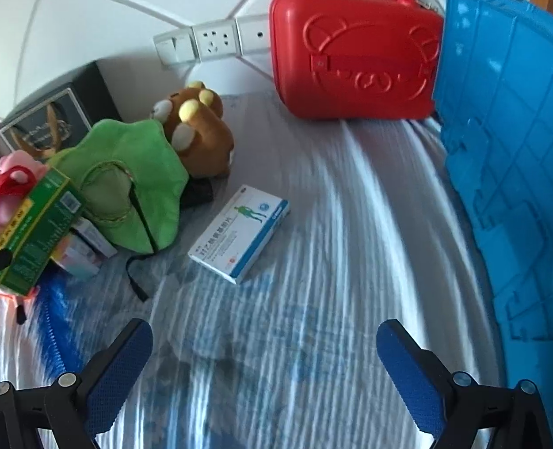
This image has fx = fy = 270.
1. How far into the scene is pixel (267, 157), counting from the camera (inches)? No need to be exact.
16 in, roughly.
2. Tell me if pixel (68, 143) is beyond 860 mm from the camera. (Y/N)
N
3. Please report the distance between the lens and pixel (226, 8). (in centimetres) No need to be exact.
Roughly 38 cm from the viewpoint.
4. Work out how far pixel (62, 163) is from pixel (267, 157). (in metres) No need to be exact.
It comes to 0.30 m.
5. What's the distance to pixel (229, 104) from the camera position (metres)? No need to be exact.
Estimated at 0.51 m.
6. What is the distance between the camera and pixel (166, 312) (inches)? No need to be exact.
Around 11 in.
